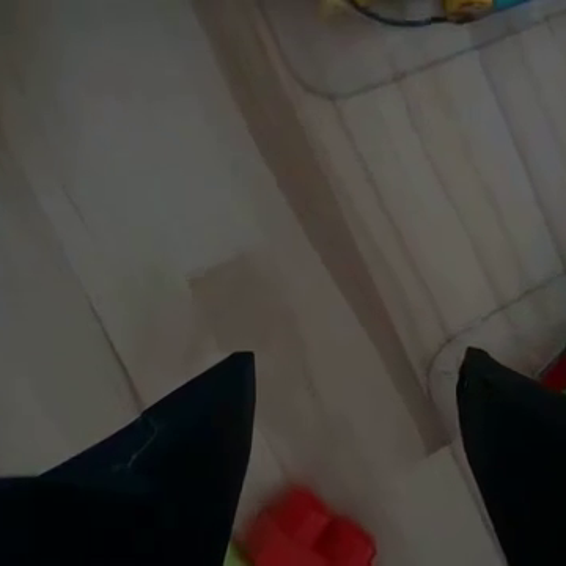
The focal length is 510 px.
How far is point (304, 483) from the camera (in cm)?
27.9
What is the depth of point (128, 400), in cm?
25.9
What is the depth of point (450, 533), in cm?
29.8
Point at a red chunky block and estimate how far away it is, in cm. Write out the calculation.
Pixel: (305, 532)
Edge pixels: (246, 525), (360, 525)
Apparent size = 360 - 246 = 114 px
Physical size ~ 6.1 cm
Depth = focal length * physical size / apparent size = 510 * 6.1 / 114 = 27.3 cm
